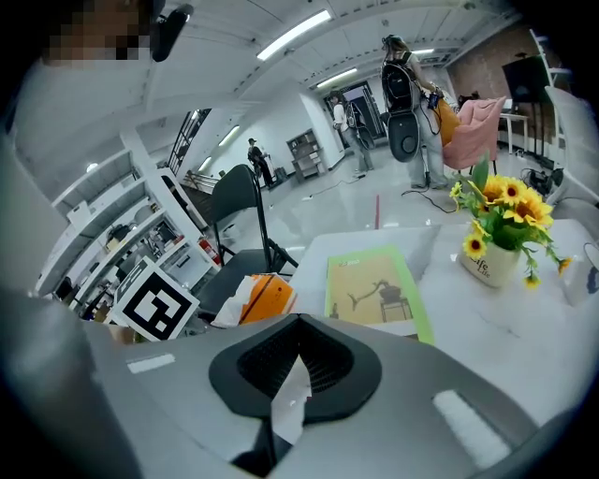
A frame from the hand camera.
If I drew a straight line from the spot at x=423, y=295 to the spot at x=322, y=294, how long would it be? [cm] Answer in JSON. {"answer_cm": 20.3}
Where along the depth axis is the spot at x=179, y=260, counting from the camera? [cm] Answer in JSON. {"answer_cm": 124.7}
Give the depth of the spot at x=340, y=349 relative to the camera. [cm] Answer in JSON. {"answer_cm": 6.2}
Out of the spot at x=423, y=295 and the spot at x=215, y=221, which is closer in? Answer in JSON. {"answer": "spot at x=423, y=295"}
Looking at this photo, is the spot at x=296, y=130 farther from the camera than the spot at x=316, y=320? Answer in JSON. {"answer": true}
